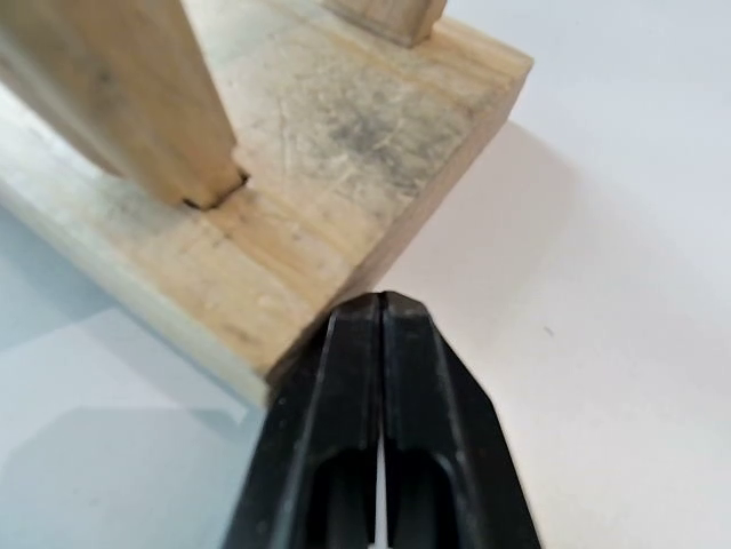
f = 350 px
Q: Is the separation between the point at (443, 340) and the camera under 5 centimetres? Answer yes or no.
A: no
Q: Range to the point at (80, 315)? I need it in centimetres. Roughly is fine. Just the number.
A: 9
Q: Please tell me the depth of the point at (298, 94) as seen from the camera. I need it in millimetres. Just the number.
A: 103
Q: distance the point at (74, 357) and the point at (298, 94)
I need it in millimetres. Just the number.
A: 94
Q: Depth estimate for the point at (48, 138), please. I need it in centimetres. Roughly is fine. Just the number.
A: 8
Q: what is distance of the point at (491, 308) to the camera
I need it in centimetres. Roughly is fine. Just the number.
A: 11
